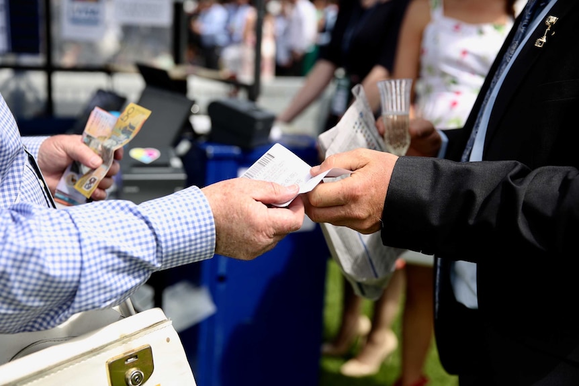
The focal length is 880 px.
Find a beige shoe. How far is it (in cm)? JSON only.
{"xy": [376, 361], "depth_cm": 217.9}
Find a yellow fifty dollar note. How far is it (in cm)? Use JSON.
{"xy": [113, 144], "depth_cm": 131.5}
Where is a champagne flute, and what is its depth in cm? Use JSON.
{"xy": [395, 114], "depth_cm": 132.7}
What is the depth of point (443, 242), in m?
1.118
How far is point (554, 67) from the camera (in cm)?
112.8
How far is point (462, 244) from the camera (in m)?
1.112
